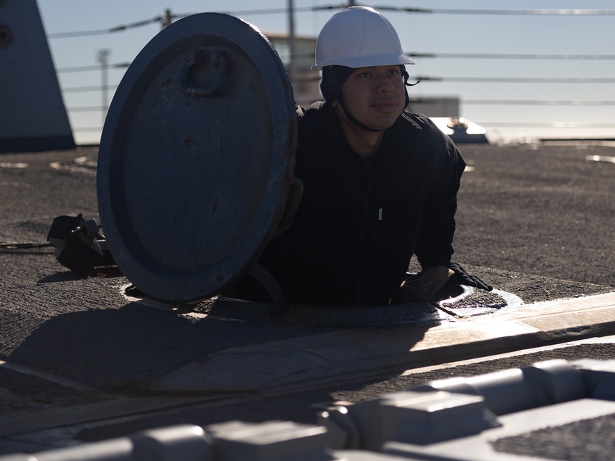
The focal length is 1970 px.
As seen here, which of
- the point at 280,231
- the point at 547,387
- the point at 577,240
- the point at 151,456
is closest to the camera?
the point at 151,456

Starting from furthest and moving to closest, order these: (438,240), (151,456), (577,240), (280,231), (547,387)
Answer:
(577,240) > (438,240) > (280,231) > (547,387) > (151,456)

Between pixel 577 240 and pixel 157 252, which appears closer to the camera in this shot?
pixel 157 252

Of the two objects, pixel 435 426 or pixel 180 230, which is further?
pixel 180 230

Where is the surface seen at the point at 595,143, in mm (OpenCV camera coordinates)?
(4597, -1388, 31439)

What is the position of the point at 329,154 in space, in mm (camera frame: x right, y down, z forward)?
(89, -308, 7966)

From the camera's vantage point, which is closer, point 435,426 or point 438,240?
point 435,426

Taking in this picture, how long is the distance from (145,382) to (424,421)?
7.57ft

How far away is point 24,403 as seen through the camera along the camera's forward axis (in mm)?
5831

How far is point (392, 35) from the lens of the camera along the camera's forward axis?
848cm

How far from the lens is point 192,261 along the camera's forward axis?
767cm

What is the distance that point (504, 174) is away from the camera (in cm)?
2108

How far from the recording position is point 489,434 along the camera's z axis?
4058 mm

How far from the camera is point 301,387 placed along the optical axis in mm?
6066

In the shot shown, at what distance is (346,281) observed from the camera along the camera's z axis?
8.06 meters

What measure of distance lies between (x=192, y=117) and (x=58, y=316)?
36.7 inches

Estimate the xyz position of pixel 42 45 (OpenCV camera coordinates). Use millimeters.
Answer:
(-3665, -2561, 27287)

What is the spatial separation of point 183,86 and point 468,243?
201 inches

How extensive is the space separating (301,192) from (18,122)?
2002 cm

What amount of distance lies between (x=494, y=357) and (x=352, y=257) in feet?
4.36

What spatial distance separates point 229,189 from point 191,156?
33 cm

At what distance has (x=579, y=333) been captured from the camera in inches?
300

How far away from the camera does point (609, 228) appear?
45.6ft
